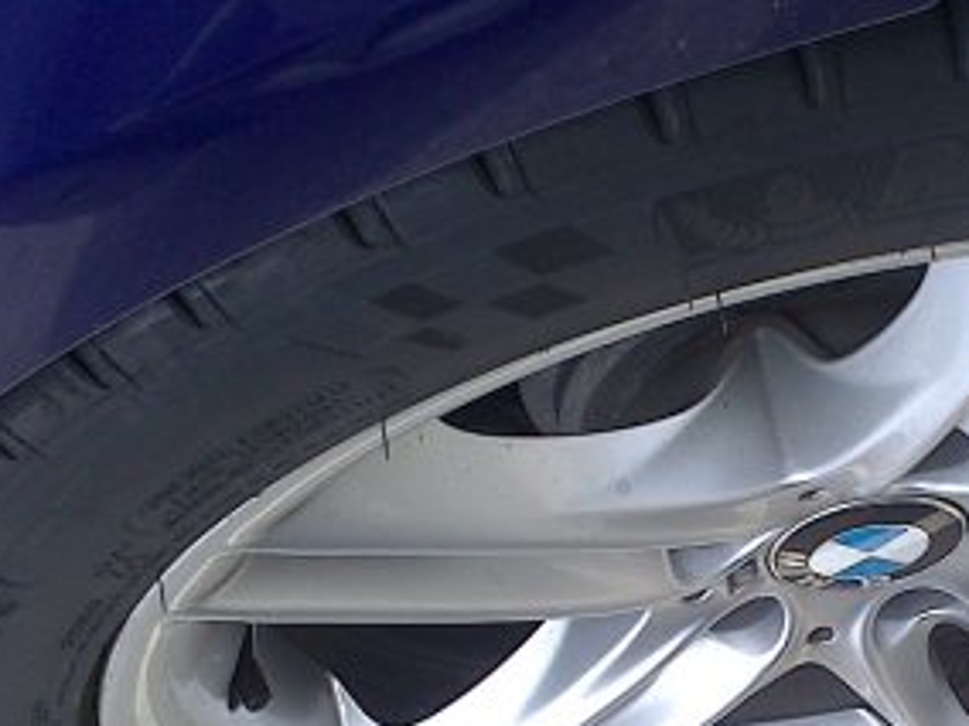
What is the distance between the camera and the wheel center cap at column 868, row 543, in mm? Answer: 1105 millimetres
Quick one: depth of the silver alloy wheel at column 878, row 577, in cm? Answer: 113.3 centimetres
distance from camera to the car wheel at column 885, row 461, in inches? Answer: 41.4 inches
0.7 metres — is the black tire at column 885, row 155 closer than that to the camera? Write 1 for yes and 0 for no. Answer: 0
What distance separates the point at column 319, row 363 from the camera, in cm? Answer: 92.2 centimetres
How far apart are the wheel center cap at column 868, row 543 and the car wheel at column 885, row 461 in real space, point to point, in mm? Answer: 59 millimetres
